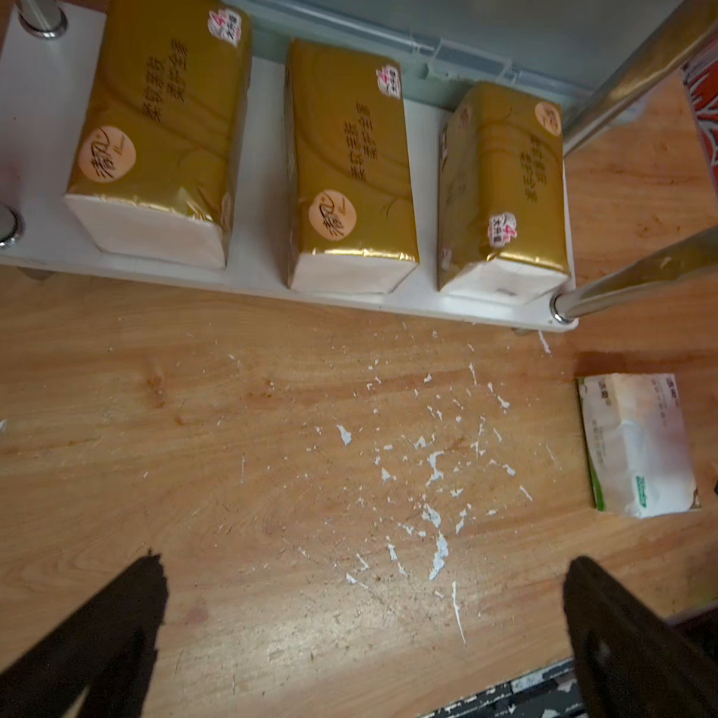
- How far apart are the fingertips and the white tissue box seen at <633, 417>, in cm? Answer in a sentence.
- Measured at the fingertips, my distance to the white tissue box seen at <633, 417> is 41.8 cm.
- How far apart are the fingertips and the white tray seen at <35, 113>, in cm? Answer in a sentence.
- Measured at the fingertips, my distance to the white tray seen at <35, 113> is 36.5 cm.
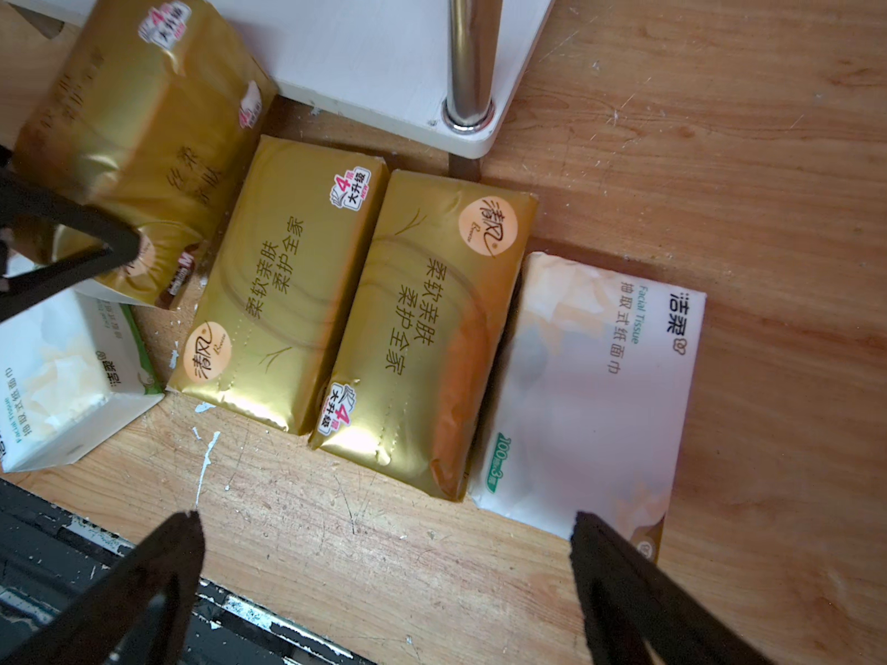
- How far apart are the fingertips and the white tissue box seen at <64, 366>, in cm? Answer in a sentence.
- Measured at the fingertips, my distance to the white tissue box seen at <64, 366> is 26.5 cm.
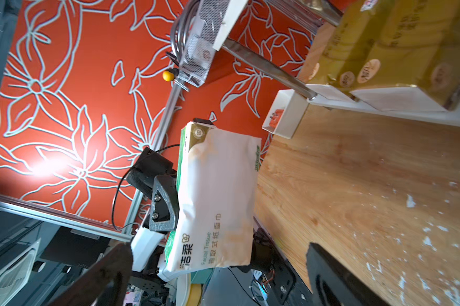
- How far apart are the fingertips and the white pack seen at <218, 166>, in cm? Answer in a sentence.
- Measured at the fingertips, my distance to the white pack seen at <218, 166> is 10.0 cm.
